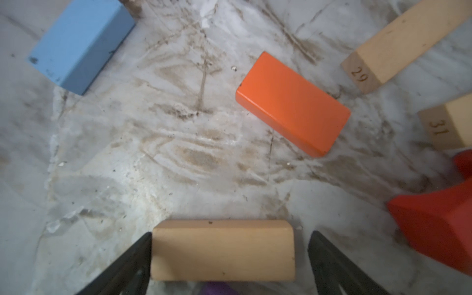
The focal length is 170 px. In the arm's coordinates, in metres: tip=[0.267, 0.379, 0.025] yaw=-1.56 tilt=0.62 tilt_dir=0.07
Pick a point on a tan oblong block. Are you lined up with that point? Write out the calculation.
Tan oblong block: at (222, 251)
Where the gripper would land, going straight down: (230, 240)
Offset right in the picture ≈ -0.004 m
Offset up in the picture ≈ -0.003 m
Picture right, in the arm's axes = (cos(yaw), sin(yaw)) = (cos(-1.56), sin(-1.56)) = (0.011, -1.000)
Picture up, in the arm's axes = (-sin(yaw), cos(yaw)) = (1.000, 0.011)
Move = offset right * picture right + offset up * picture up = -0.004 * (0.011, -1.000) + (-0.003) * (1.000, 0.011) = (-0.003, 0.004) m
Goal = tip + move = (0.267, 0.379) + (-0.003, 0.004) = (0.264, 0.383) m
Distance to move = sqrt((-0.003)^2 + 0.004^2) = 0.005 m
Lined up (within 0.02 m)? 0.005 < 0.02, so yes
